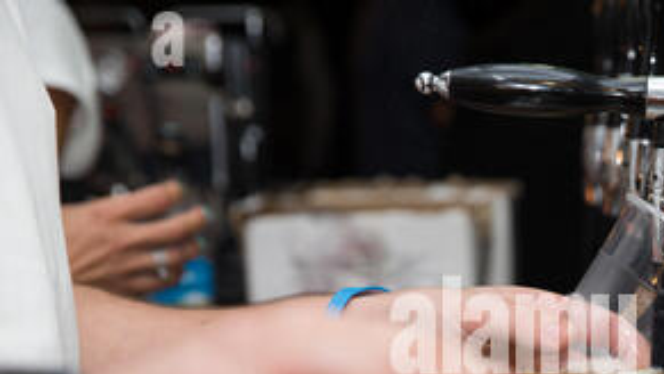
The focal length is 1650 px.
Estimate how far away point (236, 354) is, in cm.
48.9
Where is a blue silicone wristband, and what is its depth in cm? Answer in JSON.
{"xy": [350, 297], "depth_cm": 81.5}
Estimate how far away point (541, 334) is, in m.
0.717
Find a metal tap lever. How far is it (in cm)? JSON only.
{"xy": [557, 92], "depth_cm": 71.8}
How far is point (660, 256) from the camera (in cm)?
70.0
